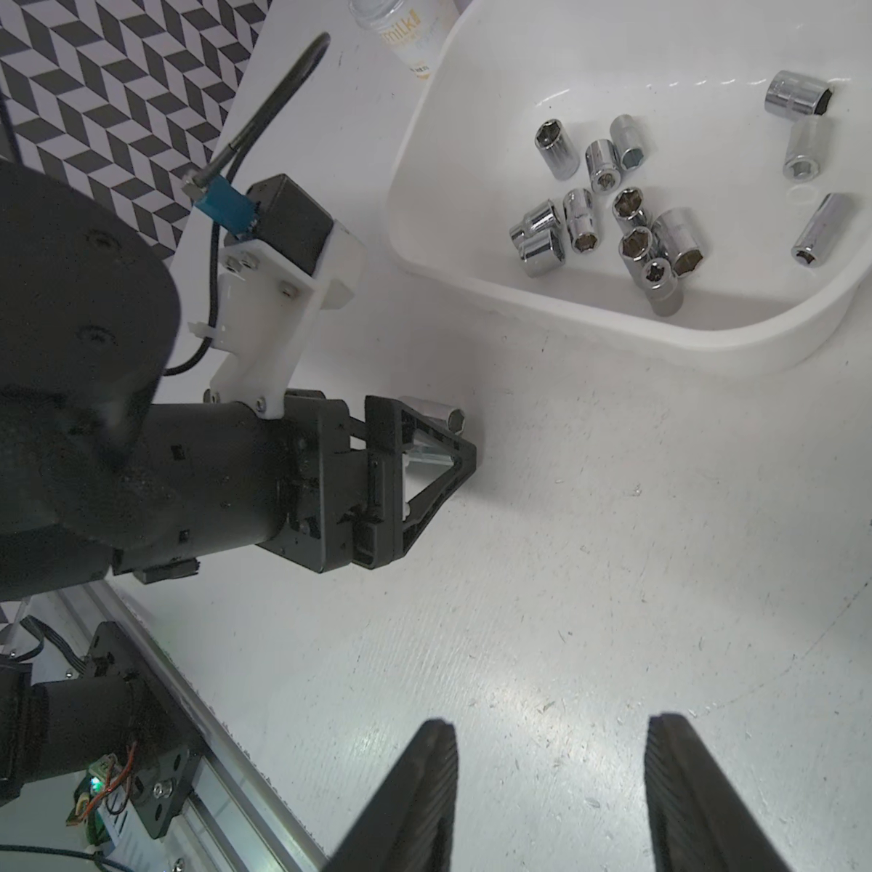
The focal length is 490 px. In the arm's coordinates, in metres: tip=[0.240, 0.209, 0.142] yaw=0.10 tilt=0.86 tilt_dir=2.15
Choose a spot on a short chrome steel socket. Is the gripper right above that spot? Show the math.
Short chrome steel socket: pixel (554, 143)
Where the gripper would land: (666, 662)
Offset right in the image ≈ -0.035 m
Offset up in the image ≈ 0.250 m
Image right, in the arm's axes = (cos(yaw), sin(yaw)) = (cos(0.10), sin(0.10)) = (0.995, 0.100)
Image up, in the arm's axes = (-sin(yaw), cos(yaw)) = (-0.100, 0.995)
Move = offset right × image right + offset up × image up = -0.035 × (0.995, 0.100) + 0.250 × (-0.100, 0.995) = (-0.060, 0.245) m
New position = tip + move = (0.240, 0.209) + (-0.060, 0.245) = (0.180, 0.454) m
Length of the move = √((-0.060)² + 0.245²) = 0.252 m
Lined up (within 0.02 m)? 0.252 ≥ 0.02, so no
